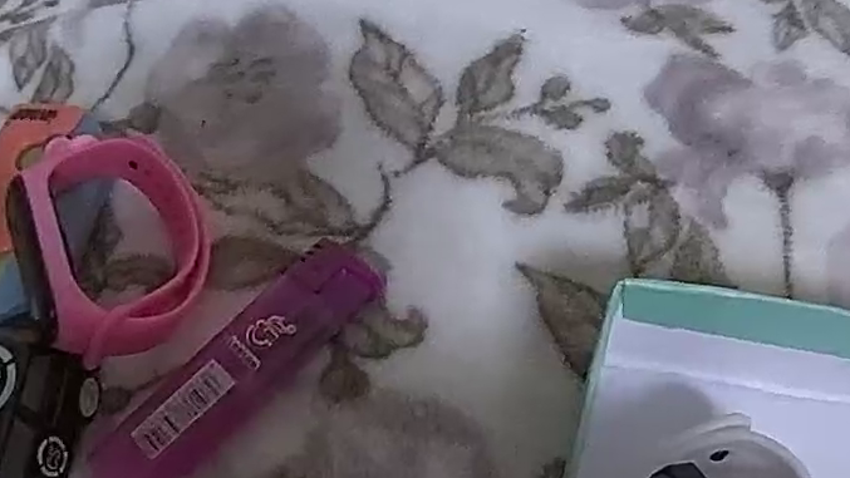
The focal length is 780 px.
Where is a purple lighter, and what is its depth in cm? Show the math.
Location: (289, 320)
Opposite edges: (207, 341), (264, 405)
Size in pixels = √((264 − 207)² + (405 − 341)²) = 86 px
True size ≈ 2.0 cm
Distance = focal length × true size ÷ size in pixels = 780 × 2.0 ÷ 86 = 18.1 cm
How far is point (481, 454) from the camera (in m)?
0.163
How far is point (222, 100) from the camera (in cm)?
23.4
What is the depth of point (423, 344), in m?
0.180
